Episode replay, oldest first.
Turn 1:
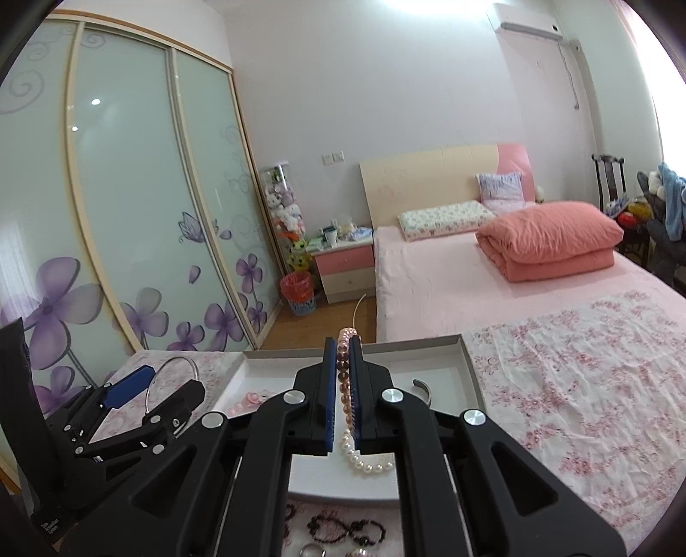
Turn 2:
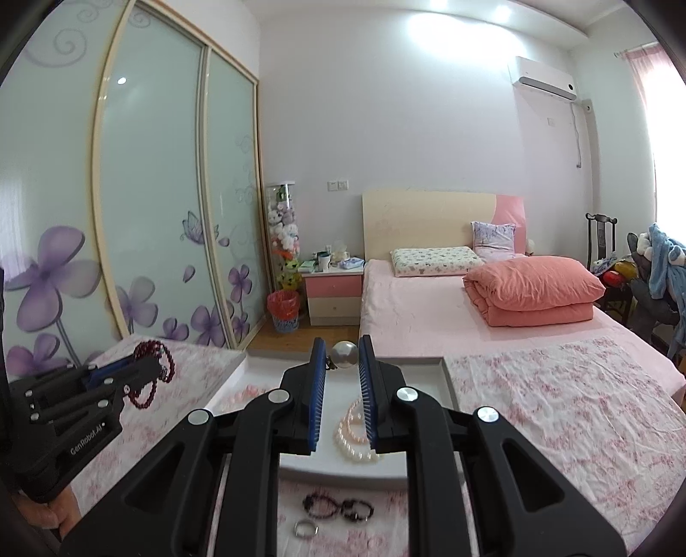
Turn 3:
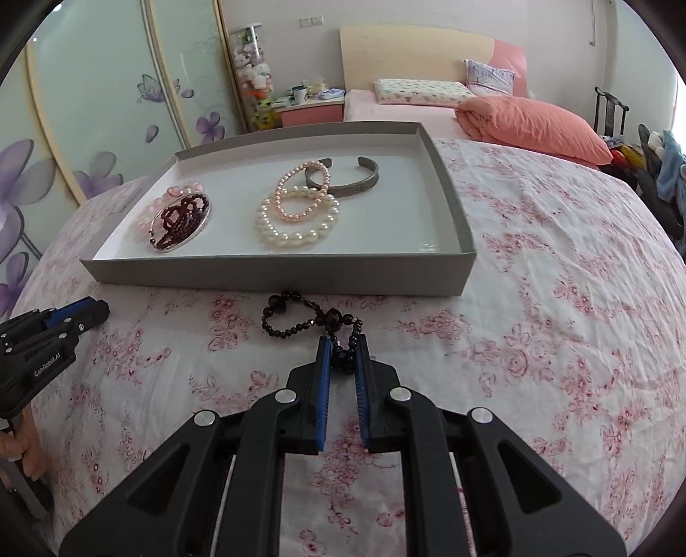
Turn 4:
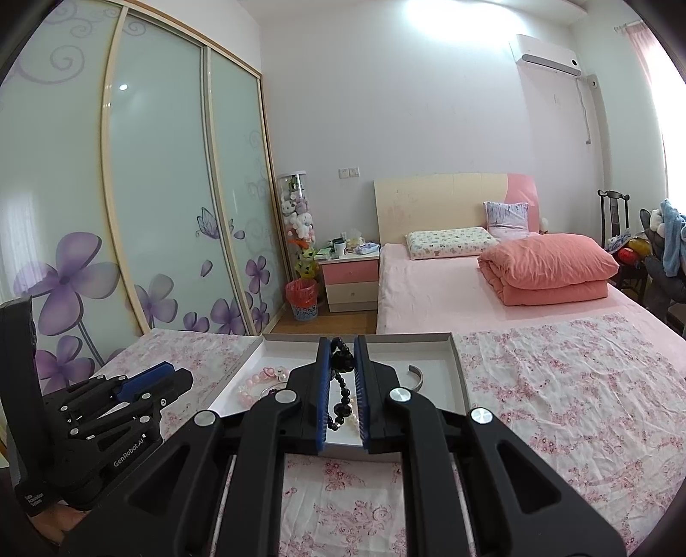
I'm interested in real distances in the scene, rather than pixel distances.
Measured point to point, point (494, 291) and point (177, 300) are 1577 millimeters apart.
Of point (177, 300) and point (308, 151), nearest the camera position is point (177, 300).
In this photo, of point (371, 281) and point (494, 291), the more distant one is point (371, 281).
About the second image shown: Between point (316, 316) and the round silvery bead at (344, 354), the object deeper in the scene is point (316, 316).
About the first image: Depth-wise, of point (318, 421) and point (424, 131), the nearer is point (318, 421).
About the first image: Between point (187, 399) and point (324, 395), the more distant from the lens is point (187, 399).
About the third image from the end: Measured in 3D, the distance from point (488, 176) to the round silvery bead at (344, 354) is 2411 millimeters.
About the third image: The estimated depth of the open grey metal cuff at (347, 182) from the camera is 224 millimeters.
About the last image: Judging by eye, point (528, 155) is 1751 millimeters from the camera.
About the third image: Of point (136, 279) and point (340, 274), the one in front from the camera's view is point (340, 274).
